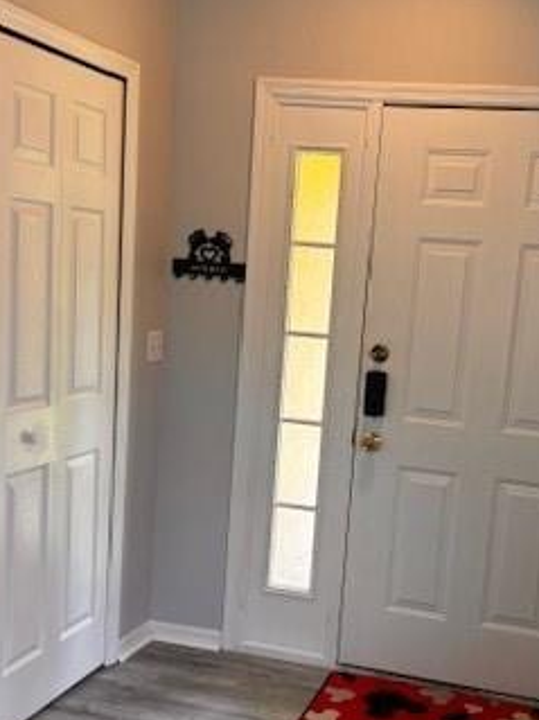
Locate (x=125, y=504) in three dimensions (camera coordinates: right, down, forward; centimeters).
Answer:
(-51, 51, 351)

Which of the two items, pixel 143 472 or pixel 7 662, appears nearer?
pixel 7 662

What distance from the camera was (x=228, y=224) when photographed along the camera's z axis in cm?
361

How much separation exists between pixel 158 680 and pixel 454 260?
178cm

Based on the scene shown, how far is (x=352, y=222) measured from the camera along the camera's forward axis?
3462mm

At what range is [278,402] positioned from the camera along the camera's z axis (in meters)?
3.60

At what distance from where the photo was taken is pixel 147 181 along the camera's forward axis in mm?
3491

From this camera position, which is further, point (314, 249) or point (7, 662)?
point (314, 249)

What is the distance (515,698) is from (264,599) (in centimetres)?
98

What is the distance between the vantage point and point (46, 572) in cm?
309

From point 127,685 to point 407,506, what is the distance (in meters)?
1.15

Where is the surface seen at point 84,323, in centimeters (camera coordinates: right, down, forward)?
(-58, -11, 318)

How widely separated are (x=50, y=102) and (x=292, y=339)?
116 centimetres

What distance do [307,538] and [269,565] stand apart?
18cm

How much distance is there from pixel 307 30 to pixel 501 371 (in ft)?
4.38

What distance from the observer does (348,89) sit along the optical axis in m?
3.41

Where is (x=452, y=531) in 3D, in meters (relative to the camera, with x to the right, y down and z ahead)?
(0.65, 0.61, 3.45)

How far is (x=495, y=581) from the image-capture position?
3.41m

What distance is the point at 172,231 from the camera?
367cm

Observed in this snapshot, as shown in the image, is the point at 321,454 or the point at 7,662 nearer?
the point at 7,662

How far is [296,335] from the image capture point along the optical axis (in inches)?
141
